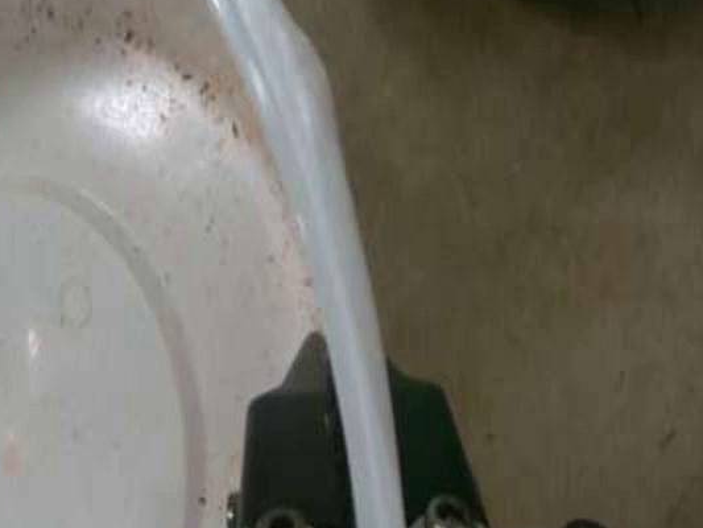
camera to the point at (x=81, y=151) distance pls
16.9 centimeters.

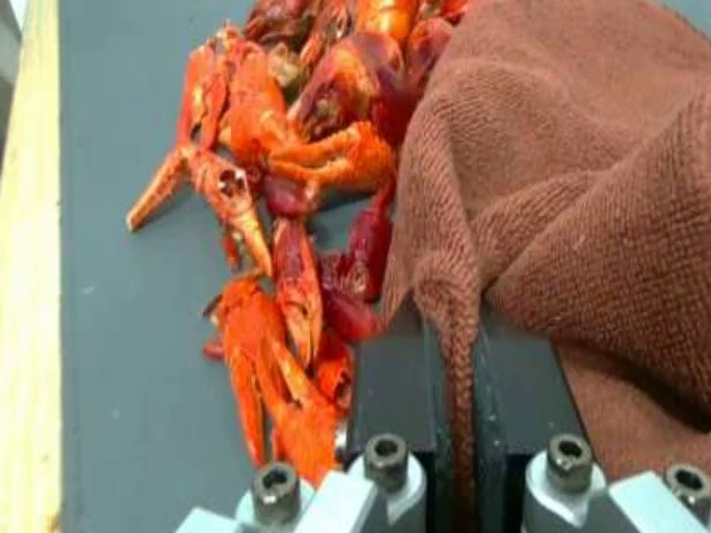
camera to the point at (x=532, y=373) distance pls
9.9 centimeters.

